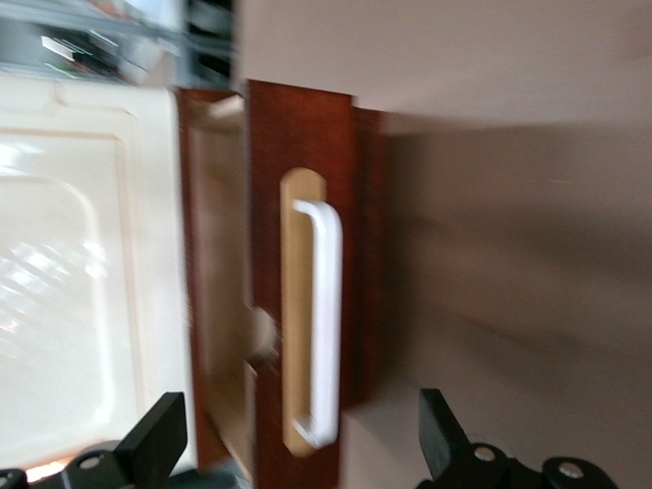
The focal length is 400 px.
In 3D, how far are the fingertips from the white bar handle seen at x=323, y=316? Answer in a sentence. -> The fingertips are 9.5 centimetres from the white bar handle seen at x=323, y=316.
